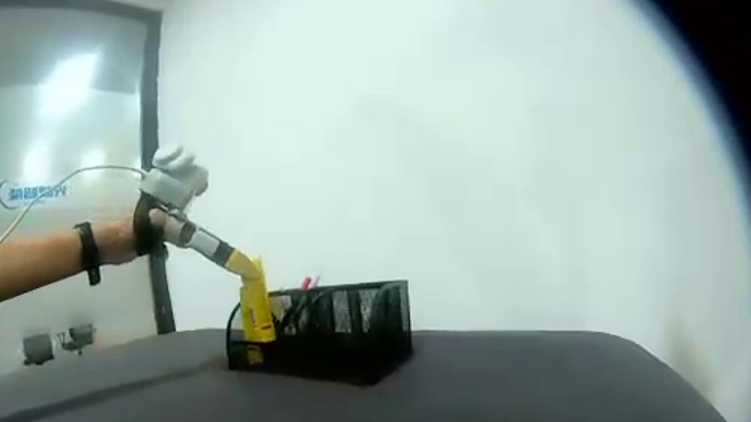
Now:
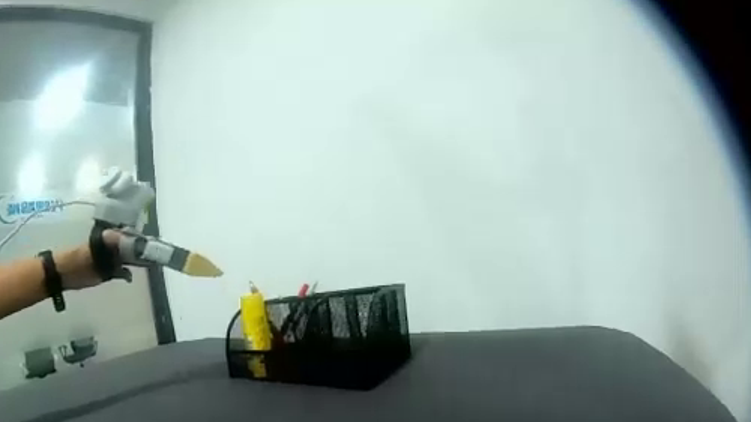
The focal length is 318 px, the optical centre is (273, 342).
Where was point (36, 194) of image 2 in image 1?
[40, 180]
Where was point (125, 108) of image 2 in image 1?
[132, 97]
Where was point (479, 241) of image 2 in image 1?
[484, 241]
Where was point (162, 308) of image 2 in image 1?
[162, 298]
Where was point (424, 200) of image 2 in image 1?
[429, 198]
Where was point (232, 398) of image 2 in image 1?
[231, 391]
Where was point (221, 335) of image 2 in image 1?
[222, 326]
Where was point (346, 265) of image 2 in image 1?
[349, 260]
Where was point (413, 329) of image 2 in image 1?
[415, 326]
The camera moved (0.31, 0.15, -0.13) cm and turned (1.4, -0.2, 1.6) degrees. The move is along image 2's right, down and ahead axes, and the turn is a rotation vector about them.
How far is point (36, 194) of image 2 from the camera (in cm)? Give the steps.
In image 1: (40, 180)
Lens distortion: too large to triangulate
Estimated depth ≈ 72.3 cm
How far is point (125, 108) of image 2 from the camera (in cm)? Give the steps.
In image 1: (132, 97)
Lens distortion: too large to triangulate
Estimated depth ≈ 91.2 cm
